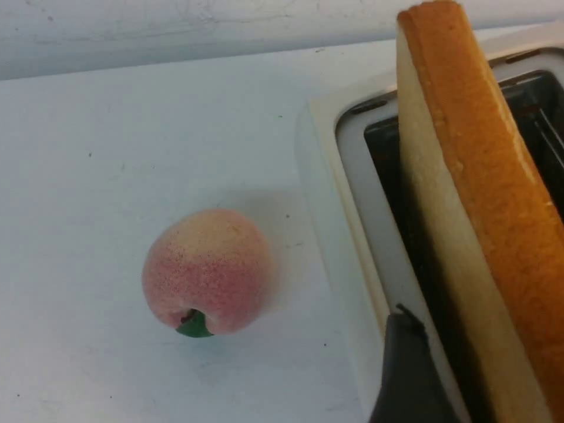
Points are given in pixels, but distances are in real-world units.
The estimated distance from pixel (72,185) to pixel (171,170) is 0.083 m.
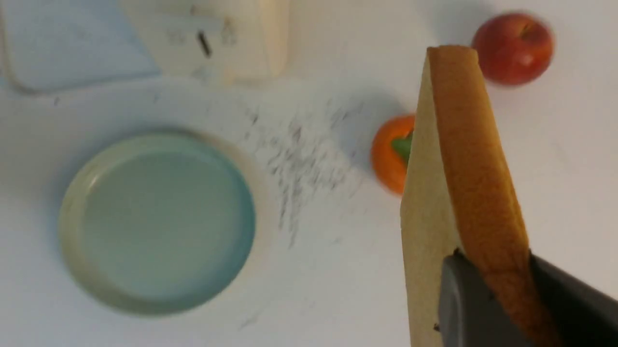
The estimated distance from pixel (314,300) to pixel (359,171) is 0.138 m.
